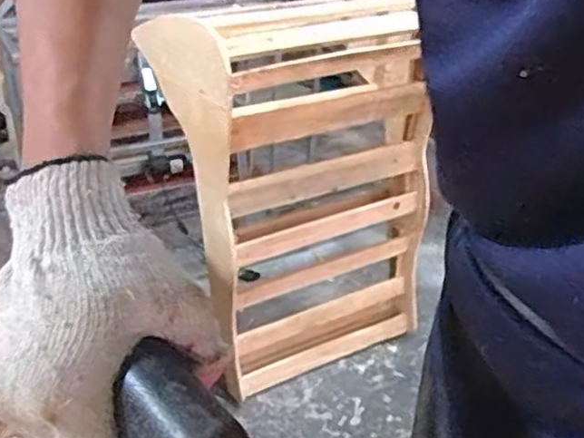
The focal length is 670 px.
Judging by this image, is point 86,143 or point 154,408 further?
point 86,143

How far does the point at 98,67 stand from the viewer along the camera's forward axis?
347 millimetres

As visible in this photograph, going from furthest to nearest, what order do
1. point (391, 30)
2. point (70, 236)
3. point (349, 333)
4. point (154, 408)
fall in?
point (349, 333) > point (391, 30) > point (70, 236) > point (154, 408)

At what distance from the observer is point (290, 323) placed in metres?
1.565

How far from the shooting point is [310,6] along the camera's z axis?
139.3cm

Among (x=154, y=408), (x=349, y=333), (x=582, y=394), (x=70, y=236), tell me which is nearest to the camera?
(x=154, y=408)

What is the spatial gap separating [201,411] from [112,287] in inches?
2.62

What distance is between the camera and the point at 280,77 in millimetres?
1300

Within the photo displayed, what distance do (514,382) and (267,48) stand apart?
99.0 cm

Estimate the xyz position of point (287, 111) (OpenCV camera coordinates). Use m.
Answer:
(-0.011, -0.214, 1.353)

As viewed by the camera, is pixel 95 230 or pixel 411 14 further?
pixel 411 14

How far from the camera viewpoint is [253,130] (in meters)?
1.310

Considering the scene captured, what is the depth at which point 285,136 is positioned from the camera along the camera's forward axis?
1363mm

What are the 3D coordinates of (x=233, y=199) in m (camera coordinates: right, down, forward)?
(-0.119, -0.040, 1.356)

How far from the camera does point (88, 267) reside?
0.287 meters

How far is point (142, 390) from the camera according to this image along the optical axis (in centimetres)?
26.5

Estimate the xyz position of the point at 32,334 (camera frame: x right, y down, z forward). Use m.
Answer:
(-0.109, 0.048, 0.278)

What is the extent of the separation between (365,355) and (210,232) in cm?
59.1

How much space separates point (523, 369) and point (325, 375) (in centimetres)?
130.0

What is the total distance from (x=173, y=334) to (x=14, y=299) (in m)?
0.072

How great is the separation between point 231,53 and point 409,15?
0.504 metres

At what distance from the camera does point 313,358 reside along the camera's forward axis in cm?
161.8

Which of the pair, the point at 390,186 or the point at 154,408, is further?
the point at 390,186
